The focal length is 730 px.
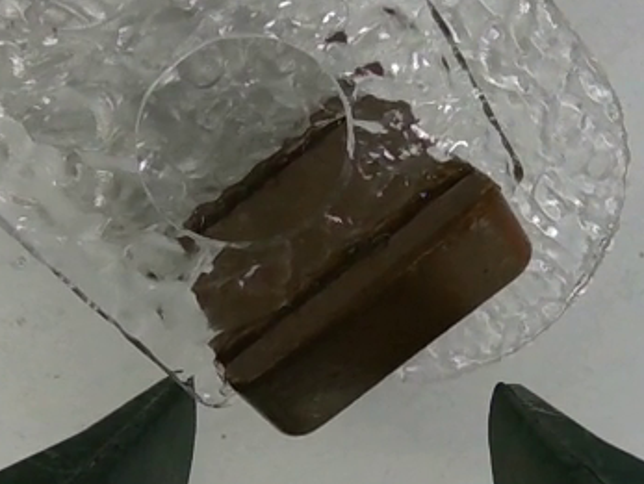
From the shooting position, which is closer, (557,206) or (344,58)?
(344,58)

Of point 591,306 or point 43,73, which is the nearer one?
point 43,73

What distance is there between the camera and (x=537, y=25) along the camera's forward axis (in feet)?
0.66

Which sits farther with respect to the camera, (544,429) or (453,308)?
(453,308)

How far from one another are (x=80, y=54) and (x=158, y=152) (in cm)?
2.7

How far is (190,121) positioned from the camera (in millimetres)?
176

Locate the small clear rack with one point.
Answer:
[244, 110]

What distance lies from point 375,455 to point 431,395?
29 mm

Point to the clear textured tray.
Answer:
[563, 138]

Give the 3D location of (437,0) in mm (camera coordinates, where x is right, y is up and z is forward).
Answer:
(30, 61, 190)

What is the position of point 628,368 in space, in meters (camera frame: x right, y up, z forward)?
(0.116, -0.048, 0.269)

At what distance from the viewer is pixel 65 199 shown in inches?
7.23

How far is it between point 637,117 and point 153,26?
0.14 metres

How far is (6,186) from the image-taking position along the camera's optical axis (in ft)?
0.59

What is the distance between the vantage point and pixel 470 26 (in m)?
0.20

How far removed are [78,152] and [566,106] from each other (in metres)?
0.14

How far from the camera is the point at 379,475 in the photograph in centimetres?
25.7

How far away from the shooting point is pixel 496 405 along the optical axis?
0.462 ft

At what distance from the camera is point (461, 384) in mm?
250
